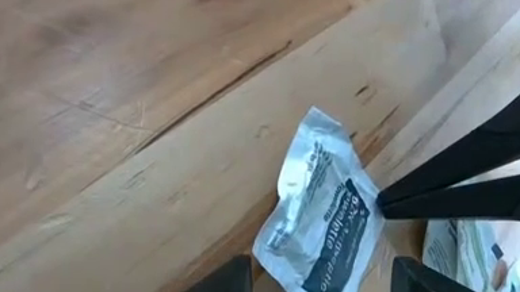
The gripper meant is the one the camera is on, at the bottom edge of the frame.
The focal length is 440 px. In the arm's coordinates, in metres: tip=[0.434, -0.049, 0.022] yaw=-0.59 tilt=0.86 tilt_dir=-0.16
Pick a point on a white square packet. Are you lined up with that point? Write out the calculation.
White square packet: at (320, 235)
Spot straight below the gripper: (285, 271)
Offset right in the picture ≈ 0.013 m
Offset up in the picture ≈ 0.009 m
Picture right, in the arm's axes = (cos(yaw), sin(yaw)) = (cos(-0.59), sin(-0.59)) = (0.831, -0.556)
Picture up, in the arm's axes = (-sin(yaw), cos(yaw)) = (0.556, 0.831)
Move = offset right × picture right + offset up × picture up = 0.013 × (0.831, -0.556) + 0.009 × (0.556, 0.831) = (0.016, 0.000) m
New position = tip + move = (0.434, -0.049) + (0.016, 0.000) = (0.450, -0.049) m
Length of the move = √(0.016² + 0.000²) = 0.016 m
Lined up (within 0.02 m)? 0.016 < 0.02, so yes
